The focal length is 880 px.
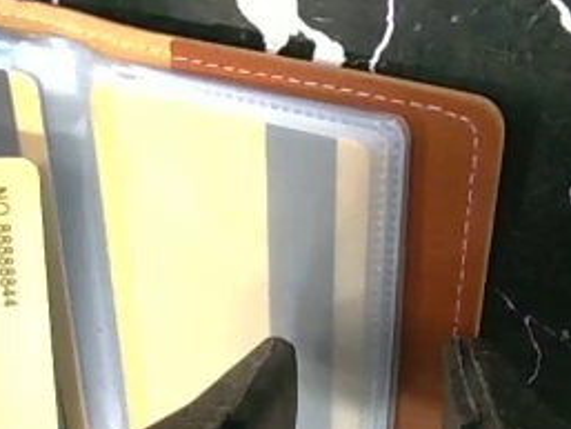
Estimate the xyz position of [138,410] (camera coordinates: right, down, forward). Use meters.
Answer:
(-0.030, 0.041, 0.189)

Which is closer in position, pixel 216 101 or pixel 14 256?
pixel 216 101

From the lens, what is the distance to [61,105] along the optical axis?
0.538 feet

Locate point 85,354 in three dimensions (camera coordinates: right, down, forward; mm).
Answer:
(-41, 29, 189)

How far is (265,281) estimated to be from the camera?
0.514 ft

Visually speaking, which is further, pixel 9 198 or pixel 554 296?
pixel 9 198

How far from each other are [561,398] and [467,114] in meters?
0.055

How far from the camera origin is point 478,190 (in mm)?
134

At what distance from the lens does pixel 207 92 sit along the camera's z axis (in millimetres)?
147

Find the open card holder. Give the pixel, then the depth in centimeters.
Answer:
[456,227], 13.8 centimeters

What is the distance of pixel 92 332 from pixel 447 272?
8.0 cm

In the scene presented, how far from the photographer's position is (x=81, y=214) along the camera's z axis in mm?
172

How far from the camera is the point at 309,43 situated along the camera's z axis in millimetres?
144

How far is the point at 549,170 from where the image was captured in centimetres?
13.1

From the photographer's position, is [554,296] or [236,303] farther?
[236,303]

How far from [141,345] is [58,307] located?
20 mm

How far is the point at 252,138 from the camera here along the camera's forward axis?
0.146 meters
